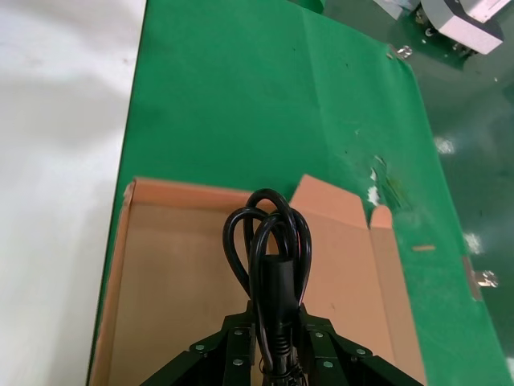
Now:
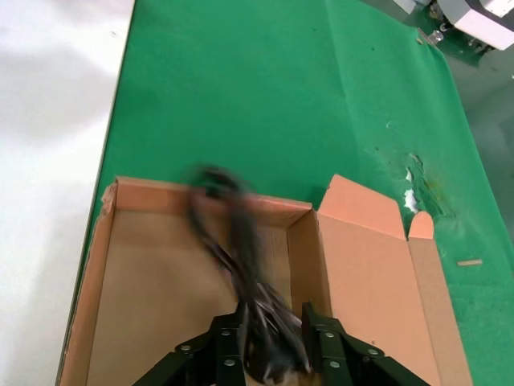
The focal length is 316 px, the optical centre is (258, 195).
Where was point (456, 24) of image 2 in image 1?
[440, 29]
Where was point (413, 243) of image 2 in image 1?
[373, 231]
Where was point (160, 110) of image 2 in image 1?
[164, 123]
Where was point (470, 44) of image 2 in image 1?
[454, 48]
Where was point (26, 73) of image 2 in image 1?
[59, 96]
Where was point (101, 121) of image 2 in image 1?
[118, 133]
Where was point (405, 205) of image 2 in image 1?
[369, 200]
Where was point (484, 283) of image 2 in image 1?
[435, 265]
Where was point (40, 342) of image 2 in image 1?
[81, 299]
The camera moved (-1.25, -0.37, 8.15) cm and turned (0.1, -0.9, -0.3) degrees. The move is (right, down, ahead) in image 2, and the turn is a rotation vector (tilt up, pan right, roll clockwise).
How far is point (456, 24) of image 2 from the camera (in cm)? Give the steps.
Same point in image 1: (440, 29)
Lens distortion: small
Without the rotation = (440, 29) rotated by (-0.1, 0.9, 0.3) degrees = (447, 29)
Disparity in x = 447 - 456 = -9 px, too small to triangulate
Estimated depth ≈ 228.0 cm
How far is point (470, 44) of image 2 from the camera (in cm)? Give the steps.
Same point in image 1: (454, 48)
Lens distortion: small
Without the rotation = (454, 48) rotated by (-0.1, 0.9, 0.3) degrees = (462, 48)
Disparity in x = 462 - 470 = -8 px, too small to triangulate
Estimated depth ≈ 252.2 cm
